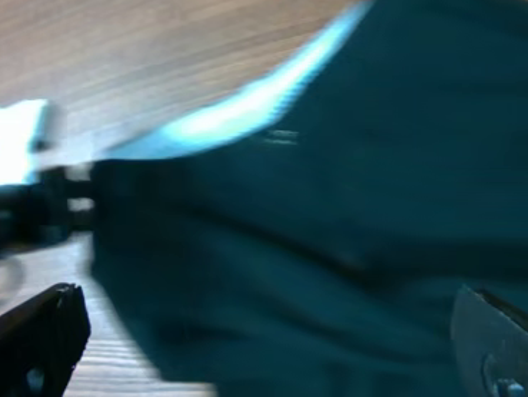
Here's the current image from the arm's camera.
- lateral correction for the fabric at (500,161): right
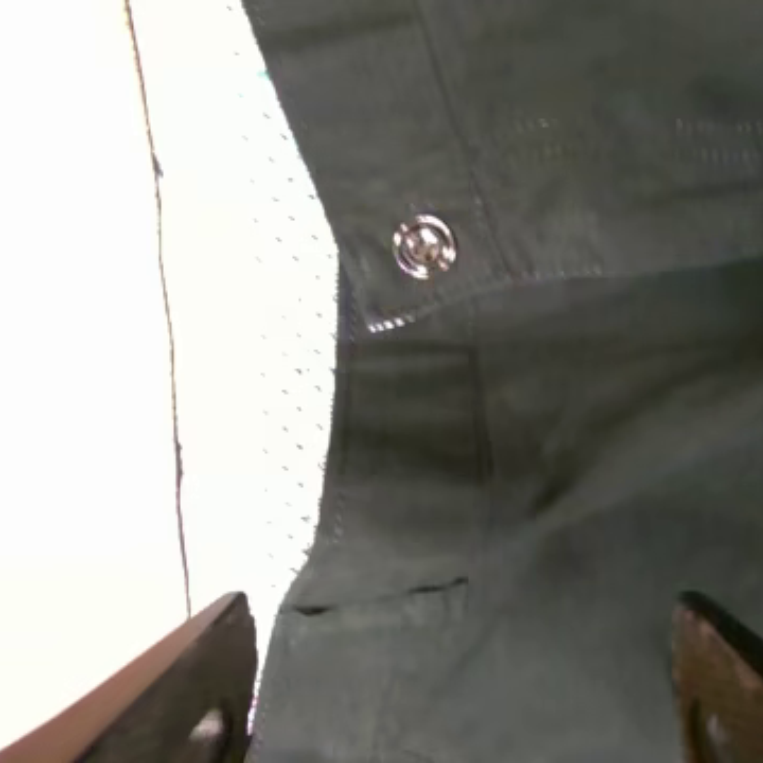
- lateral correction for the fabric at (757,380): right
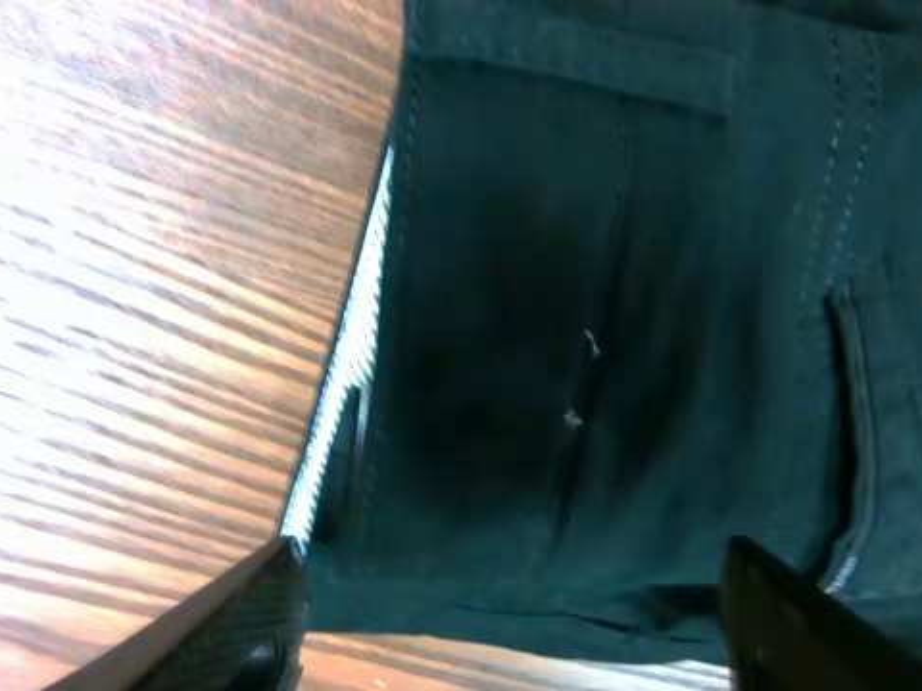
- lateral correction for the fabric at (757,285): right
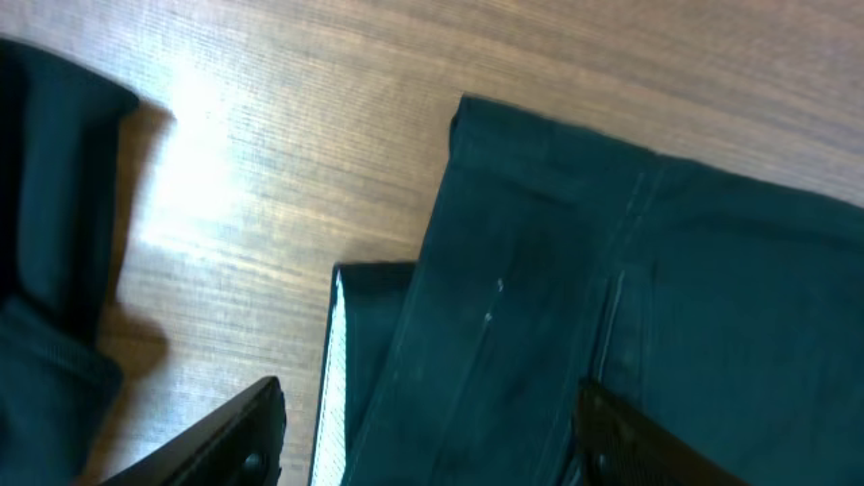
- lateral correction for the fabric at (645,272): right
